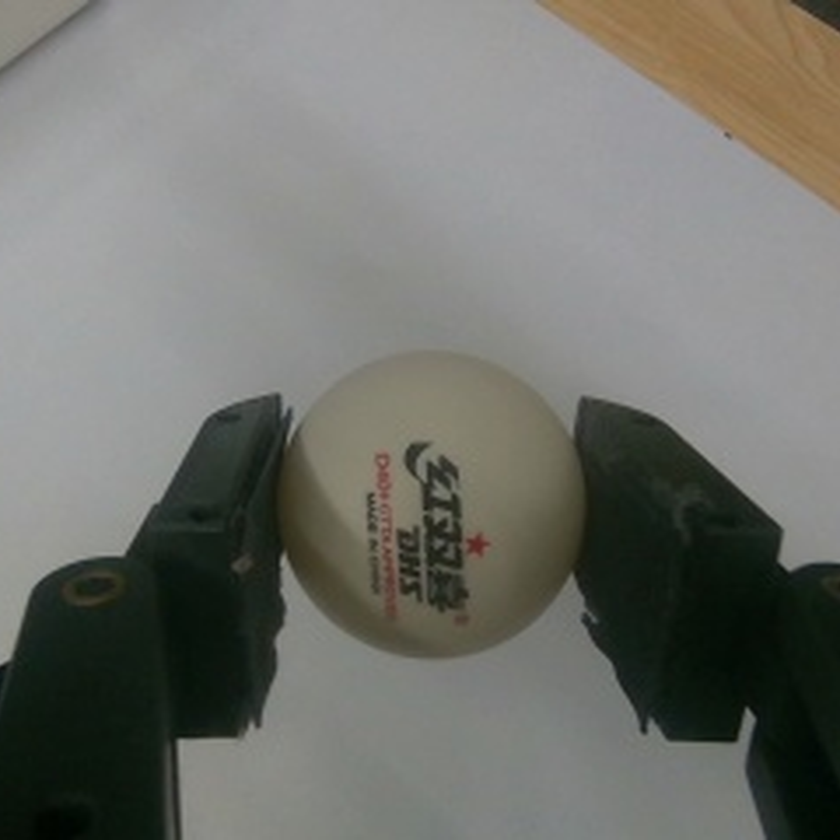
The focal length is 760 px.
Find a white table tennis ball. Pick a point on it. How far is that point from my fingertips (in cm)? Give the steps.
Where the fingertips would meet: at (412, 463), depth ≈ 11.2 cm
White table tennis ball: at (432, 488), depth ≈ 8.4 cm
Ahead = object depth - fingertip depth = 8.4 - 11.2 = -2.8 cm
Right of the fingertips ≈ 0.0 cm
Down from the fingertips ≈ 0.1 cm
Straight-line distance = √(ahead² + right² + down²) = √((-2.8)² + 0.0² + 0.1²) = 2.8 cm
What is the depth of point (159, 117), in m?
0.29
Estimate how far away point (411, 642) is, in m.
0.09
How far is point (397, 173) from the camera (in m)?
0.28
